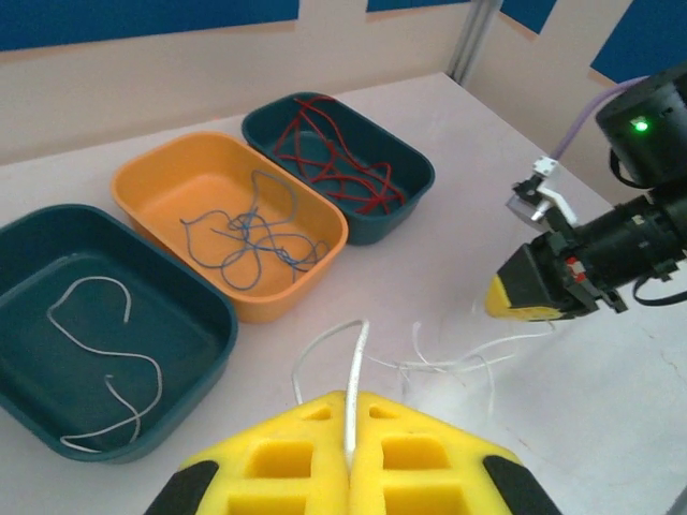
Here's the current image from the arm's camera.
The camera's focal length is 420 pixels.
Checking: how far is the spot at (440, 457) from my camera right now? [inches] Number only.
2.7
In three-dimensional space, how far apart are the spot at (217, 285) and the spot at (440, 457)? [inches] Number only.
13.4
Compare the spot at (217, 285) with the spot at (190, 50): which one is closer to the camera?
spot at (217, 285)
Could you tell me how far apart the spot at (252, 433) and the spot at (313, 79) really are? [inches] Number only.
28.2
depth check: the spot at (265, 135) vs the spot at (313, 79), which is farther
spot at (313, 79)
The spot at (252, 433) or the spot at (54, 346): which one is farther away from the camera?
spot at (54, 346)
